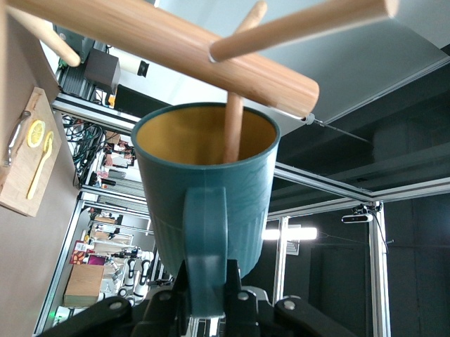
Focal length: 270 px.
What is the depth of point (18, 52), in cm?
44.9
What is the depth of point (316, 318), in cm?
10.1
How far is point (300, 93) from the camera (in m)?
0.15
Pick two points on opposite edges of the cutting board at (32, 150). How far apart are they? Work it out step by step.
Actual span ≈ 24.4 cm
Opposite edges: (12, 208), (49, 104)
Span in the image = √((49 - 12)² + (208 - 104)²) = 110 px
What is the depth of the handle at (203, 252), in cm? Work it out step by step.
Actual span ≈ 1.7 cm
Opposite edges: (185, 252), (226, 252)
Span in the image = 226 - 185 = 41 px
Depth = focal length × actual span / span in the image = 270 × 1.7 / 41 = 11.2 cm
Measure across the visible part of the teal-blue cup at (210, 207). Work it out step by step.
Actual span ≈ 6.5 cm
Opposite edges: (151, 221), (270, 193)
Span in the image = √((270 - 151)² + (221 - 193)²) = 122 px
